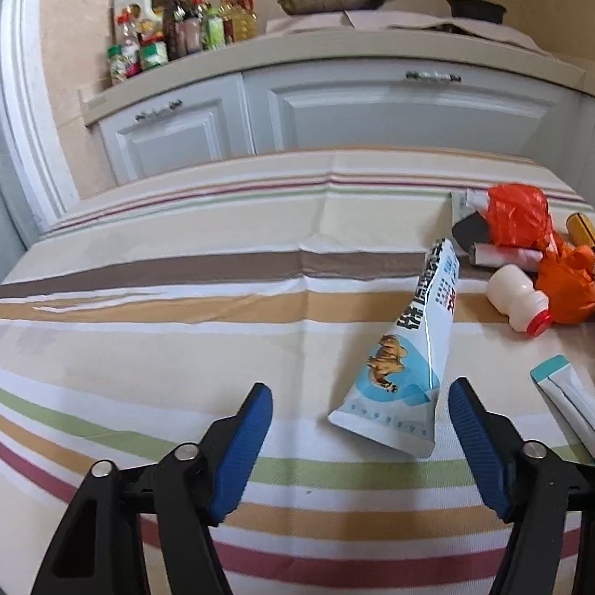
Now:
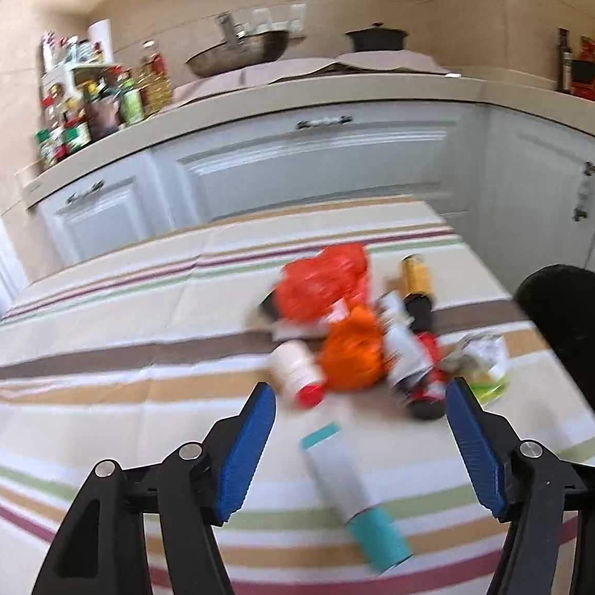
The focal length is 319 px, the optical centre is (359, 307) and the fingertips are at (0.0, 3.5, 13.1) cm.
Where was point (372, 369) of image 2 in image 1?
[594, 304]
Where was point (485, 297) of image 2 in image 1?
out of view
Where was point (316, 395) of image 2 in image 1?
[544, 325]
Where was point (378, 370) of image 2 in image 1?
out of view
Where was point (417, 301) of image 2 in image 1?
out of view
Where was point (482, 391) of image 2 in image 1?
out of view
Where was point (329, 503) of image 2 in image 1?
[574, 440]
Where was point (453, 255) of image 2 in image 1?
out of view
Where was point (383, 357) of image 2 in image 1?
out of view
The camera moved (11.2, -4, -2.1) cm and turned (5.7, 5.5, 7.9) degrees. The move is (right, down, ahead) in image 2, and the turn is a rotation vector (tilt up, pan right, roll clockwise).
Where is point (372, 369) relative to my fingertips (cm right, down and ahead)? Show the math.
Match in image 1: (594, 304)
Lens distortion: too large to triangulate
Depth by eye ≈ 18.1 cm
Right of the camera = (x − centre x) × depth ÷ focal length = (372 − 359) × 18.1 ÷ 319 = 0.7 cm
Down from the camera = (y − centre y) × depth ÷ focal length = (369 − 307) × 18.1 ÷ 319 = 3.5 cm
Offset = (right, down, depth) − fingertips = (0.7, 3.5, 18.1) − (0.0, 3.5, 13.1) = (0.7, 0.0, 5.0) cm
Between the fingers? no
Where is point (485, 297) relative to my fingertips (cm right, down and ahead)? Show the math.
Match in image 1: out of view, so can't triangulate
Depth by eye ≈ 25.4 cm
Right of the camera ≈ 10.6 cm
Down from the camera ≈ -0.8 cm
Offset = (right, down, depth) − fingertips = (10.6, -0.8, 25.4) − (0.0, 3.5, 13.1) = (10.6, -4.3, 12.3) cm
Between the fingers? no
